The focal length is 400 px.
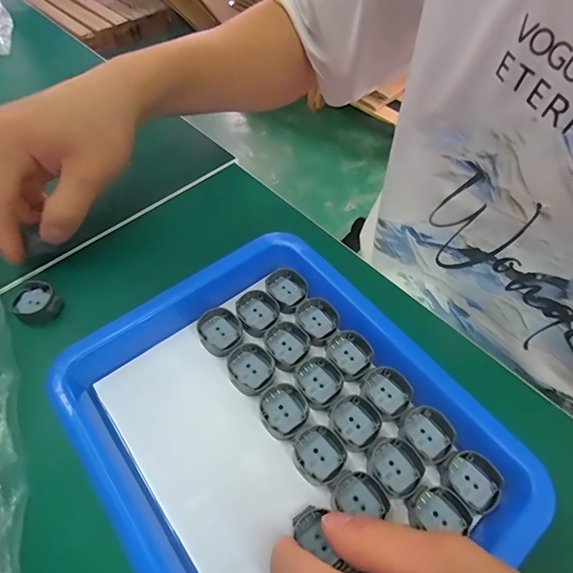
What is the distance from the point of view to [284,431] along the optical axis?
0.709 ft

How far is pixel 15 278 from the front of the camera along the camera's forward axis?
0.28m

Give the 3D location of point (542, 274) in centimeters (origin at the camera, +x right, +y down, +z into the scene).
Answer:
(14.3, -0.7, 22.3)

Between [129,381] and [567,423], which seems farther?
[567,423]

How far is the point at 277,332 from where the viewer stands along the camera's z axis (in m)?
0.25

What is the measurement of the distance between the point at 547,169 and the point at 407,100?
0.312 feet

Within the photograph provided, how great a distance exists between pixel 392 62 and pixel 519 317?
0.22 metres

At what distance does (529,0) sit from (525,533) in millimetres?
235

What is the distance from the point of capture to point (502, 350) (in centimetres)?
25.9

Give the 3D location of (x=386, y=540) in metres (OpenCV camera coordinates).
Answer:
(0.039, 0.099, 0.155)

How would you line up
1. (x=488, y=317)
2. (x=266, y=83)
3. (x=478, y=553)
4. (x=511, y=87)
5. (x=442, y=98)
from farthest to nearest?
1. (x=266, y=83)
2. (x=488, y=317)
3. (x=442, y=98)
4. (x=511, y=87)
5. (x=478, y=553)

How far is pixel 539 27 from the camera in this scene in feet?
0.57

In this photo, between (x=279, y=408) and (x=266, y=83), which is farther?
(x=266, y=83)

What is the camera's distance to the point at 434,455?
211 mm

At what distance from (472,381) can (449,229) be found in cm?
12.1

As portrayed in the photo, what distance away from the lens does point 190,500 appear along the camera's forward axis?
0.21 meters

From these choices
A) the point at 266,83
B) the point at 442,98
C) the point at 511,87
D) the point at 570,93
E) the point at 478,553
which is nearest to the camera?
the point at 478,553

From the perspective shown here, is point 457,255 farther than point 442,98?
Yes

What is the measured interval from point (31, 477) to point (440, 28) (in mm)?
321

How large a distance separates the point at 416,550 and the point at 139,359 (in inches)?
6.92

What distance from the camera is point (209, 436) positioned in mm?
228

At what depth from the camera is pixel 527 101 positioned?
19.1cm

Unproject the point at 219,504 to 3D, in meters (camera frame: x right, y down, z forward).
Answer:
(-0.036, 0.116, 0.211)
